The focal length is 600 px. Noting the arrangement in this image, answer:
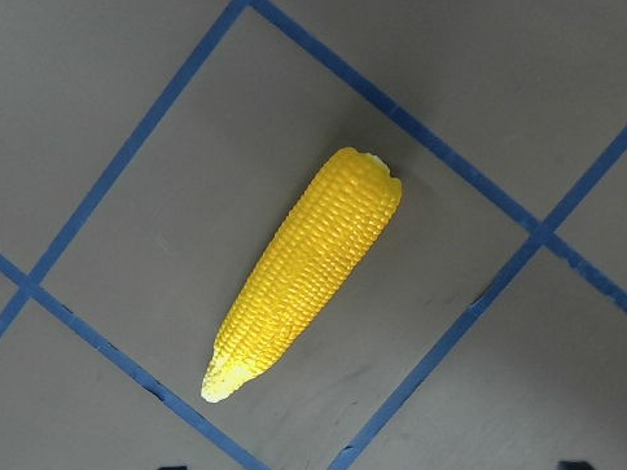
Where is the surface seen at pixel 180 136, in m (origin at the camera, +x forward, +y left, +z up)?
(0.385, 0.084, 0.062)

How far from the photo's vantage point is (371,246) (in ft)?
1.249

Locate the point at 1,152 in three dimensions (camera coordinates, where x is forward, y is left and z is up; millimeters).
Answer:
(395, 202, 54)

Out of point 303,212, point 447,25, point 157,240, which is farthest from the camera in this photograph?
point 157,240

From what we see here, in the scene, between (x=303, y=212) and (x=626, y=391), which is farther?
(x=626, y=391)

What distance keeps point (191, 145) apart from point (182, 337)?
12.5 centimetres

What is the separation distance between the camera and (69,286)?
0.398 m

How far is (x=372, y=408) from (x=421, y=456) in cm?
4.6

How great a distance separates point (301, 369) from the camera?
39.0 centimetres

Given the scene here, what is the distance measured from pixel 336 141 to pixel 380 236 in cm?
6.6

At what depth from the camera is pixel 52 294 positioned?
39.9 centimetres

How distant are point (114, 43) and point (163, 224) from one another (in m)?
0.117

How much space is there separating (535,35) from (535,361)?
0.202 meters

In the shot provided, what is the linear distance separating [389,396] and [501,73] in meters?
0.215

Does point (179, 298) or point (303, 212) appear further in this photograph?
point (179, 298)

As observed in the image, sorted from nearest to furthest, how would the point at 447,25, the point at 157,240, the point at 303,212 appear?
the point at 303,212, the point at 447,25, the point at 157,240

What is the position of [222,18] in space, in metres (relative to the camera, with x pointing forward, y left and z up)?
(0.377, 0.056, 0.134)

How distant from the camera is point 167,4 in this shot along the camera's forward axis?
14.93 inches

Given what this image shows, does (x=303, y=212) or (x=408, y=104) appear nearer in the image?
(x=303, y=212)

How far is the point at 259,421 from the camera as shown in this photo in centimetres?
39.5

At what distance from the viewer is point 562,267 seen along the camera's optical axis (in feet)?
1.219

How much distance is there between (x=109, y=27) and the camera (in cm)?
38.3

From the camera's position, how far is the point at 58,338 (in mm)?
401
